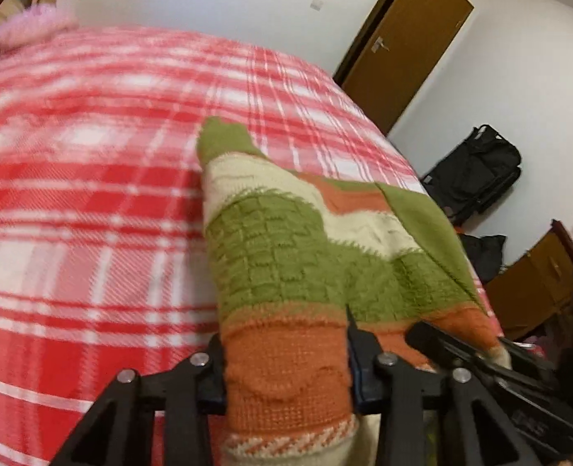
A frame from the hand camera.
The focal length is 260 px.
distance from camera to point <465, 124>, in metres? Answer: 1.597 metres
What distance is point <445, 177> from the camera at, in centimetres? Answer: 161.8 centimetres
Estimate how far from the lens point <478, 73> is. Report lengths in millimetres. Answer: 1399 millimetres
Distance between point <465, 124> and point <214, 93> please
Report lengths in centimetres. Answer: 214.8 centimetres
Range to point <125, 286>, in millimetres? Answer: 133 millimetres
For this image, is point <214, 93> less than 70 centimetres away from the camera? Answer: Yes
